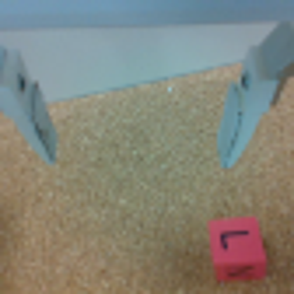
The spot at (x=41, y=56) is 0.028 m above the table.
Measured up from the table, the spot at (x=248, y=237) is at 0.036 m.
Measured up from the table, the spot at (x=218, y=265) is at 0.032 m.
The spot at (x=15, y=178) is 0.000 m above the table.
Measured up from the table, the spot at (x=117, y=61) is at 0.018 m.
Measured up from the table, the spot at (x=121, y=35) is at 0.029 m.
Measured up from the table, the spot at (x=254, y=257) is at 0.036 m.
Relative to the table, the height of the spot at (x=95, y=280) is 0.000 m.
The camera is 0.285 m above the table.
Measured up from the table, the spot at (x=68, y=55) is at 0.026 m.
